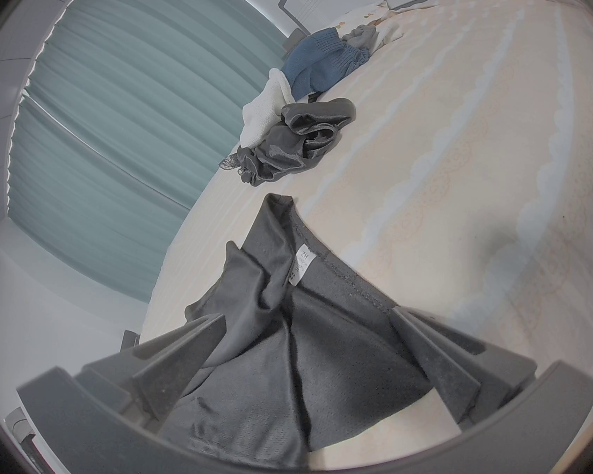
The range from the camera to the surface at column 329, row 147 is 7.6 in.
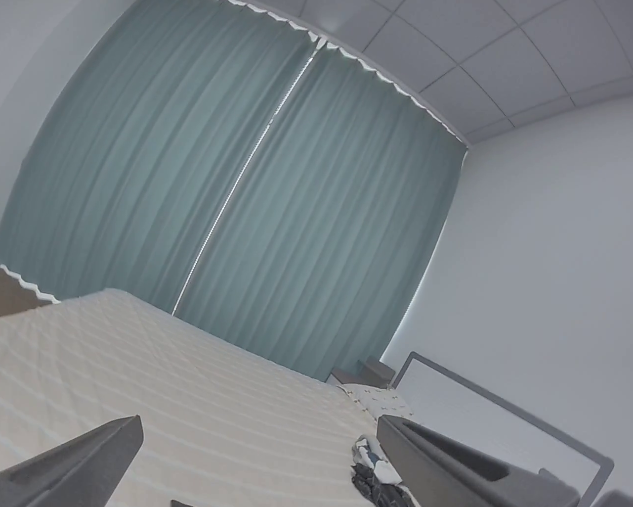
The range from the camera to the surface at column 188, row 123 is 62.6 in.
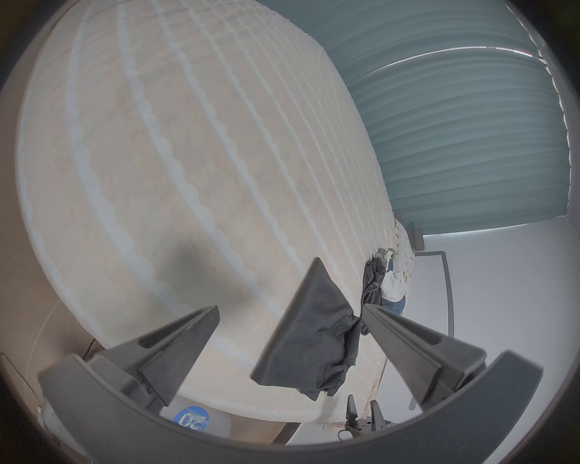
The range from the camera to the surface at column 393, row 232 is 41.0 in.
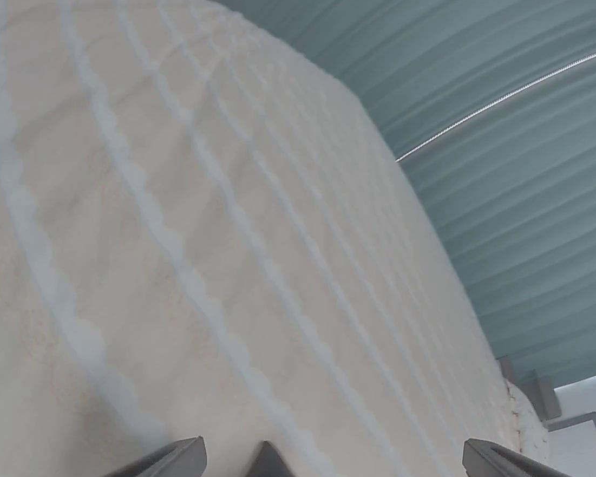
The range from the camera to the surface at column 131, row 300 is 5.7 in.
